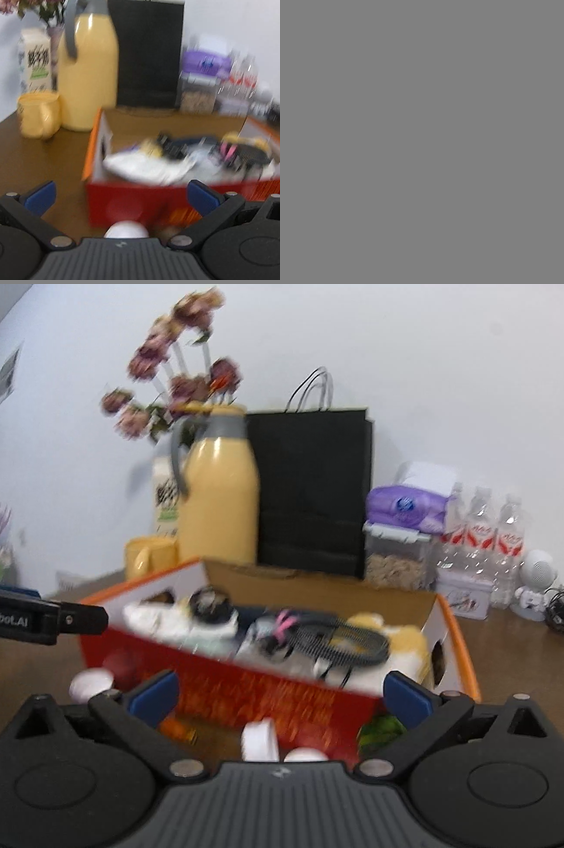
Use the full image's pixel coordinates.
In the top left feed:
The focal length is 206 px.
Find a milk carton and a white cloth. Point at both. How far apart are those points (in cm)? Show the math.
Milk carton: pixel (34, 63), depth: about 46.7 cm
White cloth: pixel (145, 167), depth: about 22.3 cm
Offset in the image plane: about 32.6 cm
Depth offset = 46.7 - 22.3 = 24.4 cm
Total distance = sqrt(offset in the image plane^2 + depth offset^2) = sqrt(32.6^2 + 24.4^2) = 40.7 cm
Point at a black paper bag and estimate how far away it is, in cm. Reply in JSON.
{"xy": [148, 52], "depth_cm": 52.2}
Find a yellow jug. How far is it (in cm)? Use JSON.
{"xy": [88, 71], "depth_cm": 40.2}
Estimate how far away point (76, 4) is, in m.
0.317
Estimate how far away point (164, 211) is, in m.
0.195
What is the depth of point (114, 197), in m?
0.184
